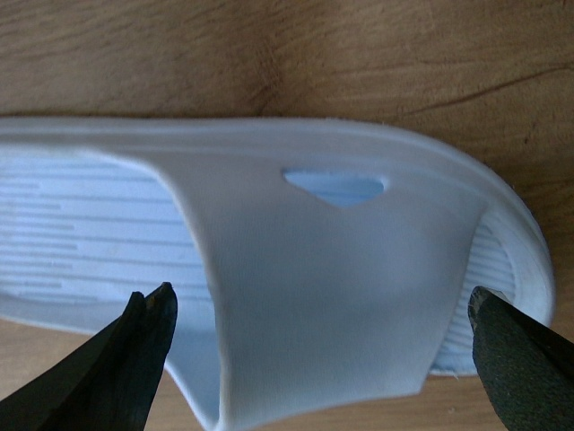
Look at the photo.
Operator: How far does the point at (x=221, y=25) lie from the point of view of this shot? No need to be exact.
Robot: 0.11 m
Operator: Checking: how far is the point at (x=120, y=57) from my camera right now? No need to be exact.
Robot: 0.11 m
Operator: Under 0.041 m from the camera, the point at (x=505, y=382)? True or false?
Robot: false
